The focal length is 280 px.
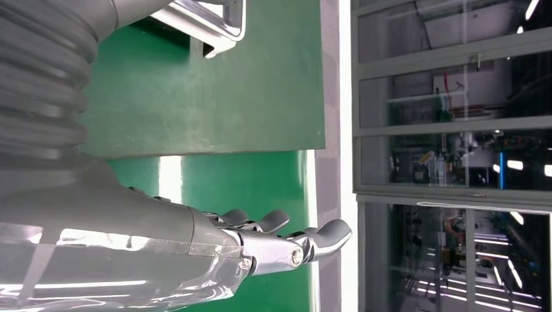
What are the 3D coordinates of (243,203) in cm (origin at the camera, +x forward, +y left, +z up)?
(54.6, 6.2, -8.5)

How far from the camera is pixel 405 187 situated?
2.613m

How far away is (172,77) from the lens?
0.349m

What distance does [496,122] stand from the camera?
2.202 m

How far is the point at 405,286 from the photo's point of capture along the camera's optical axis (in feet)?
9.349

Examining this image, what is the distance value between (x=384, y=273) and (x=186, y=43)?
314.9 centimetres

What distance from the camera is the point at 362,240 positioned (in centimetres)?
293.5

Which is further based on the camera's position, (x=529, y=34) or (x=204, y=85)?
(x=529, y=34)

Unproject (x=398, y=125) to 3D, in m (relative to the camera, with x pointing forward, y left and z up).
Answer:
(2.617, -1.145, 0.315)

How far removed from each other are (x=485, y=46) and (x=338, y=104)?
1.231 meters

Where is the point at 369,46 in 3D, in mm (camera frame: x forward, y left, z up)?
(2753, -924, 1116)

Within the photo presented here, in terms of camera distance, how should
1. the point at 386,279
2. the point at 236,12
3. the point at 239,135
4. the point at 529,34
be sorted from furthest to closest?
1. the point at 386,279
2. the point at 529,34
3. the point at 239,135
4. the point at 236,12

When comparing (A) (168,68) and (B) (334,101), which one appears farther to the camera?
(B) (334,101)

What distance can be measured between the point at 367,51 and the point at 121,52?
9.347 ft

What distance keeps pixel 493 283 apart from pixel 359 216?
127.7 cm

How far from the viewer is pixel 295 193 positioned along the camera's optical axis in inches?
27.17

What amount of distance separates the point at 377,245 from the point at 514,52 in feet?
6.690

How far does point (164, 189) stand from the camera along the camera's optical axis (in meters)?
0.402

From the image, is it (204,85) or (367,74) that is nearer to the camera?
(204,85)

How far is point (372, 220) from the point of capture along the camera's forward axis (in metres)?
2.900

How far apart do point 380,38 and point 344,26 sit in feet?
1.324

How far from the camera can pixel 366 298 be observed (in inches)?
116.32

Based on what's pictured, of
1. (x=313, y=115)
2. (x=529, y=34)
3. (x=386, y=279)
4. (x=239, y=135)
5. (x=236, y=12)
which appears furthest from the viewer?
(x=386, y=279)
